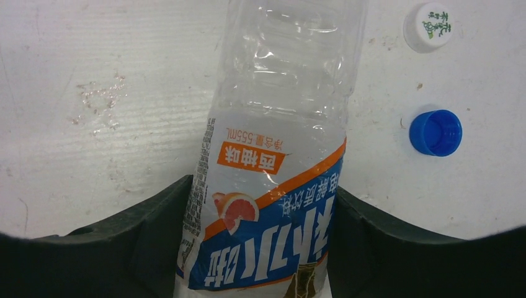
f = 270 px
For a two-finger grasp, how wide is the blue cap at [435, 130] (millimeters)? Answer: roughly 32 millimeters
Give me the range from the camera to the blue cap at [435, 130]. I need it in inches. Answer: roughly 7.1 inches
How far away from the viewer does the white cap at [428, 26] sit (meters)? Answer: roughly 0.170 meters
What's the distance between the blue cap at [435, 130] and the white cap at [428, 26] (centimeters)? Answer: roughly 6.8 centimeters
